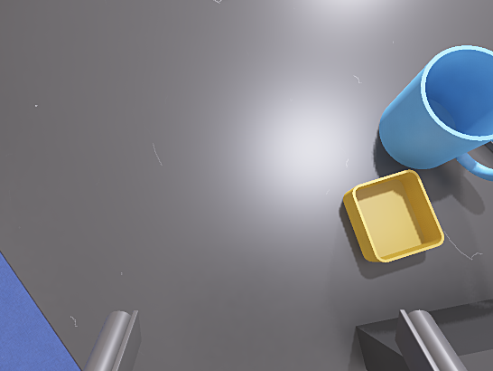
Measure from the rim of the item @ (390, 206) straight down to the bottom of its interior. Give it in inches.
1.2
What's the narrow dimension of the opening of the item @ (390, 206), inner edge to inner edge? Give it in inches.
2.1
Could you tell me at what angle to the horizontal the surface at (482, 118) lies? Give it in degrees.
90
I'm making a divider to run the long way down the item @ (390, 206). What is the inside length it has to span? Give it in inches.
2.4
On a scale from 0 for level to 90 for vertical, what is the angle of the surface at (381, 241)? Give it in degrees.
0
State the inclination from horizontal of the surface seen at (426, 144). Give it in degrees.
90
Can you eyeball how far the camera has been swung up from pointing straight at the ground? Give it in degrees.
10
